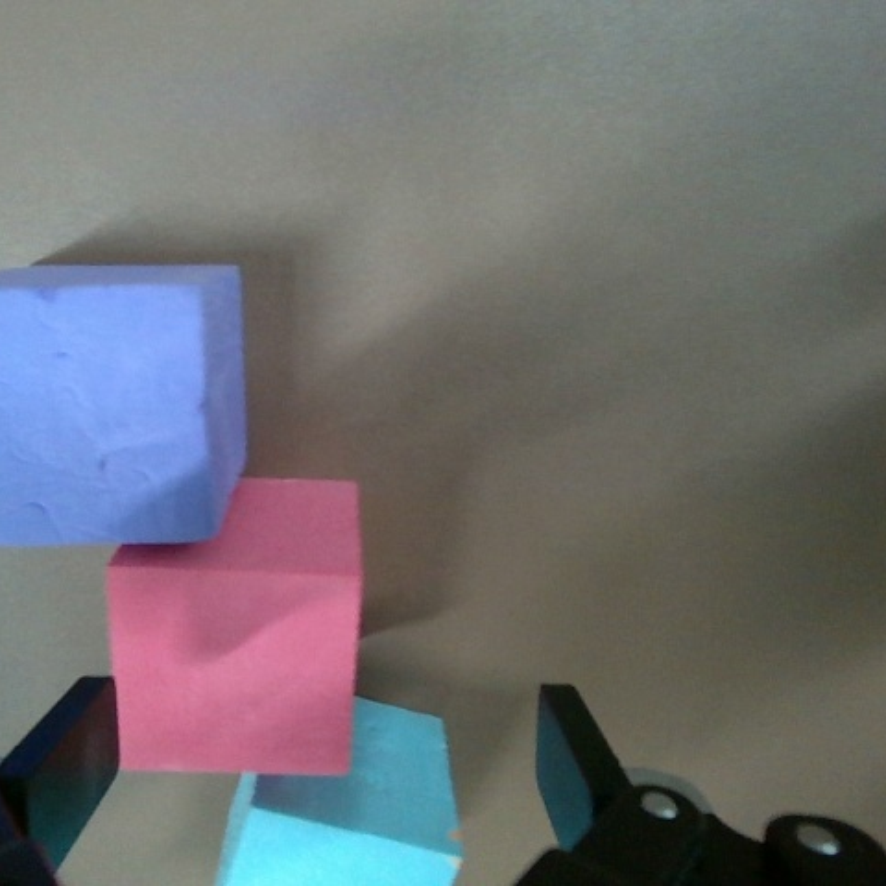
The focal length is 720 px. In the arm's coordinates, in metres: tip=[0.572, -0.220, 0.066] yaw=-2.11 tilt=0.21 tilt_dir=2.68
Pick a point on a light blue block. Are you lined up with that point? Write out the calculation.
Light blue block: at (349, 814)
Where the gripper would land: (330, 689)
Gap right in the picture: about 0.003 m
Gap up in the picture: about -0.047 m
Picture right, in the arm's axes = (cos(yaw), sin(yaw)) = (cos(-2.11), sin(-2.11)) = (-0.513, -0.858)
Picture up, in the arm's axes = (-sin(yaw), cos(yaw)) = (0.858, -0.513)
Move = gap right * picture right + gap up * picture up = 0.003 * (-0.513, -0.858) + (-0.047) * (0.858, -0.513) = (-0.042, 0.022) m
Target = tip + move = (0.572, -0.220) + (-0.042, 0.022) = (0.530, -0.198) m
Distance to move = sqrt((-0.042)^2 + 0.022^2) = 0.047 m
Lined up (within 0.02 m)? 0.047 >= 0.02, so no
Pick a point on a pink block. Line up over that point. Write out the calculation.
Pink block: at (237, 626)
Where the gripper would land: (330, 689)
Gap right in the picture: about -0.022 m
Gap up in the picture: about 0.019 m
Picture right, in the arm's axes = (cos(yaw), sin(yaw)) = (cos(-2.11), sin(-2.11)) = (-0.513, -0.858)
Picture up, in the arm's axes = (-sin(yaw), cos(yaw)) = (0.858, -0.513)
Move = gap right * picture right + gap up * picture up = -0.022 * (-0.513, -0.858) + 0.019 * (0.858, -0.513) = (0.028, 0.009) m
Target = tip + move = (0.572, -0.220) + (0.028, 0.009) = (0.600, -0.211) m
Distance to move = sqrt(0.028^2 + 0.009^2) = 0.029 m
Lined up to begin with (within 0.02 m)? 0.029 >= 0.02, so no
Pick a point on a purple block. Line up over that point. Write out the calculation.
Purple block: at (82, 407)
Where the gripper would land: (330, 689)
Gap right in the picture: about -0.052 m
Gap up in the picture: about 0.073 m
Picture right, in the arm's axes = (cos(yaw), sin(yaw)) = (cos(-2.11), sin(-2.11)) = (-0.513, -0.858)
Picture up, in the arm's axes = (-sin(yaw), cos(yaw)) = (0.858, -0.513)
Move = gap right * picture right + gap up * picture up = -0.052 * (-0.513, -0.858) + 0.073 * (0.858, -0.513) = (0.089, 0.007) m
Target = tip + move = (0.572, -0.220) + (0.089, 0.007) = (0.661, -0.213) m
Distance to move = sqrt(0.089^2 + 0.007^2) = 0.089 m
Lined up to begin with (within 0.02 m)? 0.089 >= 0.02, so no
